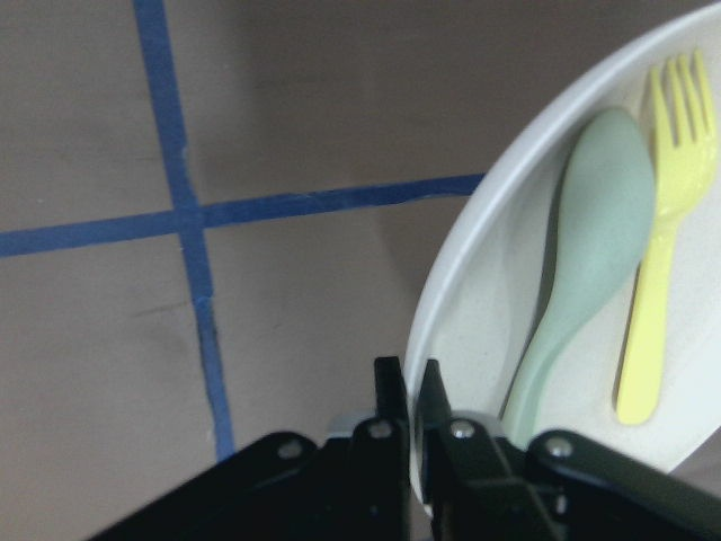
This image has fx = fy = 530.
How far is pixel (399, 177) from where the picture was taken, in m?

Roughly 0.23 m

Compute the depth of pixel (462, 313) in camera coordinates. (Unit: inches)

Roughly 6 in

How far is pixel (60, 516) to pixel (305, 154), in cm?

Roughly 22 cm

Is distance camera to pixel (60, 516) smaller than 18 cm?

No

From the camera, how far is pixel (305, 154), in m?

Roughly 0.22 m

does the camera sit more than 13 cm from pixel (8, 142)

Yes

